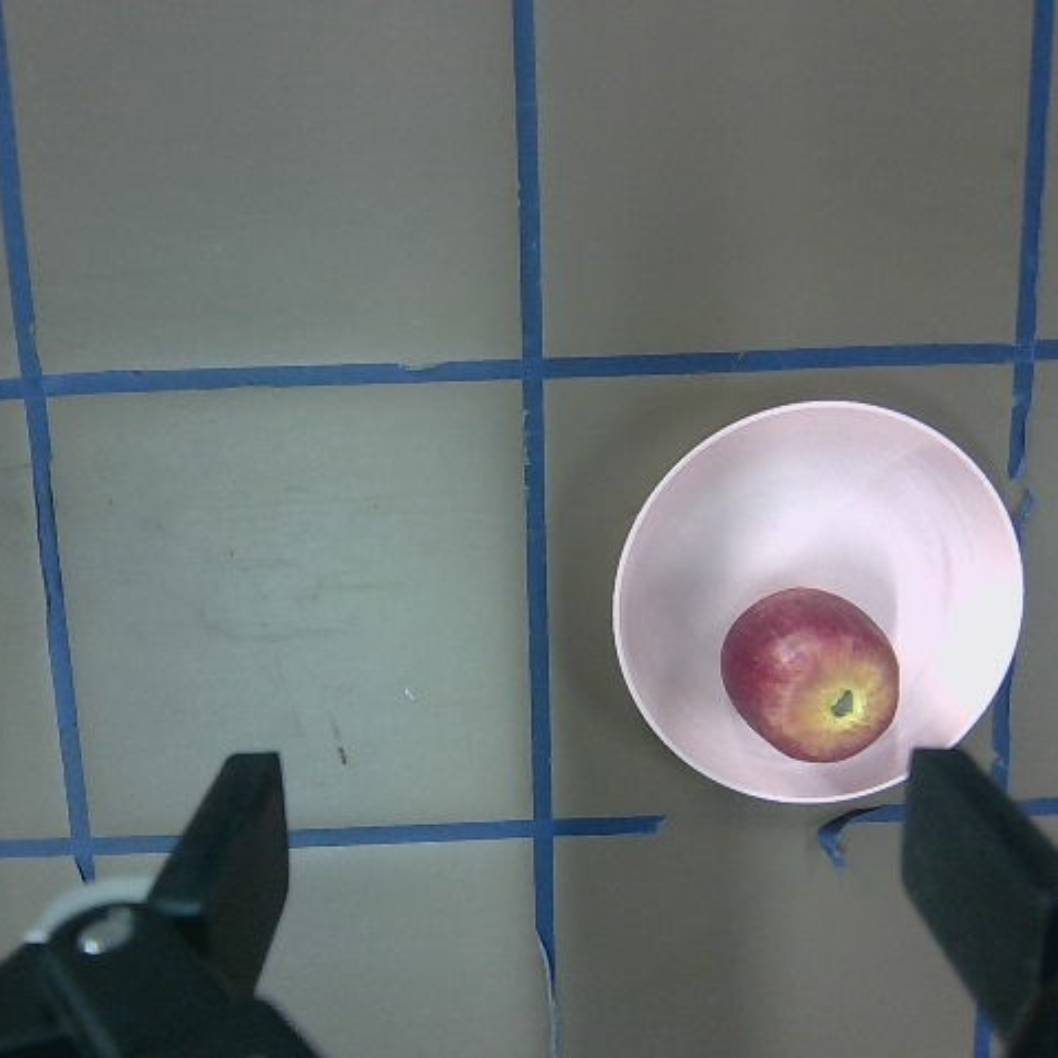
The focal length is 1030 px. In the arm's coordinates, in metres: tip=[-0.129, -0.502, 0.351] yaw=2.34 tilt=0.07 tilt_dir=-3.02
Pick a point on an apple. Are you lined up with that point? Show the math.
Apple: pixel (810, 677)
Going straight down, the gripper lands at: (526, 498)
Error right in the picture ≈ 0.120 m
Error up in the picture ≈ -0.072 m
Picture right, in the arm's axes = (cos(yaw), sin(yaw)) = (cos(2.34), sin(2.34)) = (-0.696, 0.718)
Picture up, in the arm's axes = (-sin(yaw), cos(yaw)) = (-0.718, -0.696)
Move = error right × picture right + error up × picture up = 0.120 × (-0.696, 0.718) + (-0.072) × (-0.718, -0.696) = (-0.032, 0.136) m
Goal = tip + move = (-0.129, -0.502) + (-0.032, 0.136) = (-0.161, -0.366) m
Length of the move = √((-0.032)² + 0.136²) = 0.140 m
Lined up (within 0.02 m)? 0.140 ≥ 0.02, so no
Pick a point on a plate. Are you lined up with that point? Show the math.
Plate: pixel (832, 488)
Going straight down, the gripper lands at: (526, 498)
Error right in the picture ≈ 0.148 m
Error up in the picture ≈ 0.004 m
Picture right, in the arm's axes = (cos(yaw), sin(yaw)) = (cos(2.34), sin(2.34)) = (-0.696, 0.718)
Picture up, in the arm's axes = (-sin(yaw), cos(yaw)) = (-0.718, -0.696)
Move = error right × picture right + error up × picture up = 0.148 × (-0.696, 0.718) + 0.004 × (-0.718, -0.696) = (-0.106, 0.103) m
Goal = tip + move = (-0.129, -0.502) + (-0.106, 0.103) = (-0.235, -0.399) m
Length of the move = √((-0.106)² + 0.103²) = 0.148 m
Lined up (within 0.02 m)? 0.148 ≥ 0.02, so no
